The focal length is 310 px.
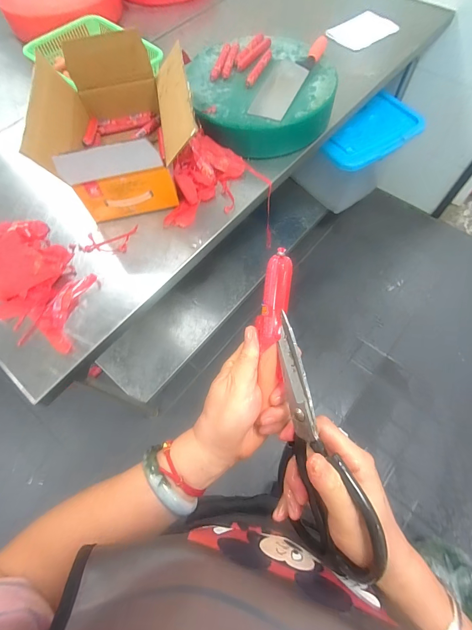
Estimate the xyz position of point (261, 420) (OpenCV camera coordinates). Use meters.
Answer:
(0.023, 0.096, 0.280)

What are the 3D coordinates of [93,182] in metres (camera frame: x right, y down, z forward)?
(-0.294, -0.273, 0.635)

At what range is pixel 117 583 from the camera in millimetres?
192

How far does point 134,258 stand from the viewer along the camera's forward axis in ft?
2.260

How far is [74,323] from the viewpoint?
2.077ft

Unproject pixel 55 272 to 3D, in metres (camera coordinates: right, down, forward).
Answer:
(-0.381, -0.090, 0.650)

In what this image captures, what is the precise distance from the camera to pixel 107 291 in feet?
2.156

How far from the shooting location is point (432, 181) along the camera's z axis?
150.8cm

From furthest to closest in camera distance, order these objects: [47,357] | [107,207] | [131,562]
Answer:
[107,207]
[47,357]
[131,562]

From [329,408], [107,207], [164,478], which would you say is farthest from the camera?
[329,408]

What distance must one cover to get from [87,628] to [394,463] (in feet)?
4.269

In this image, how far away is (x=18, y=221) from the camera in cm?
74.1

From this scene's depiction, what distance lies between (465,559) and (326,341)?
825 millimetres

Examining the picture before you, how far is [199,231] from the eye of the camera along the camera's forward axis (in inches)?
28.23

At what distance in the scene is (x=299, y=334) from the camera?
4.678 ft

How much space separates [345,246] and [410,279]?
35.1 cm

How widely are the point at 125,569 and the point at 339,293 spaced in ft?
5.002

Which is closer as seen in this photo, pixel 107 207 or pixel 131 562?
pixel 131 562

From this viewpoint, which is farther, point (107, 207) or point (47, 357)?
point (107, 207)

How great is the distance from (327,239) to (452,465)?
1.116 m

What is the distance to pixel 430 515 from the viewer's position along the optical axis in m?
1.120

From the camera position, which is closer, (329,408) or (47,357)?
(47,357)

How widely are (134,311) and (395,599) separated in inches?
22.52
